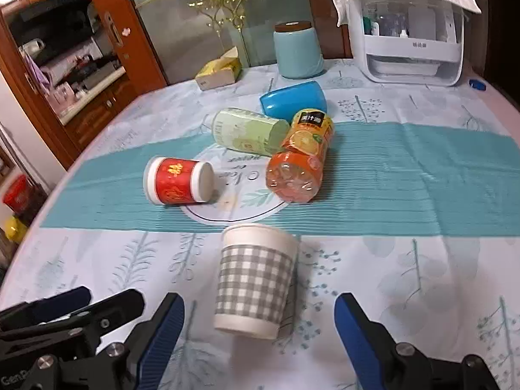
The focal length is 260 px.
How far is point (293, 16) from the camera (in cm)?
56.9
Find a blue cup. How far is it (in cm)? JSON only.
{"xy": [283, 103], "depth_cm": 38.1}
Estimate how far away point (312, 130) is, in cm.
30.2
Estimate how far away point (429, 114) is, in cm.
36.7
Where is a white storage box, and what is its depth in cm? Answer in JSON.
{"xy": [392, 24], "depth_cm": 35.4}
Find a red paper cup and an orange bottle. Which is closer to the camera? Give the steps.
Red paper cup: at (171, 181), depth ≈ 31.3 cm
Orange bottle: at (295, 169), depth ≈ 26.8 cm
Compare the depths: 26.8 < 31.3
Closer: orange bottle
